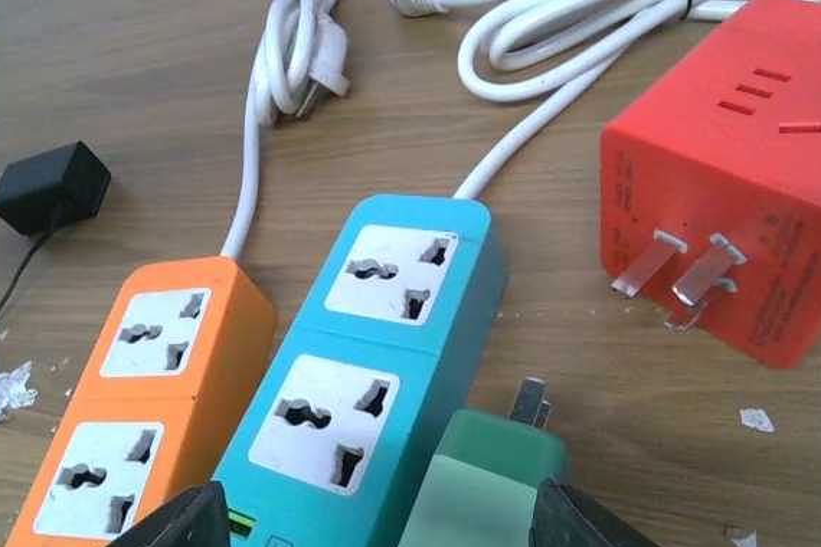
To drag the teal power strip at (x=326, y=459) away from the orange power strip at (x=176, y=366), should I pull it rightward in the picture?
Yes.
If the orange power strip at (x=176, y=366) were nudged slightly leftward in the image, would it get farther sideways from the teal power strip at (x=326, y=459)?
Yes.
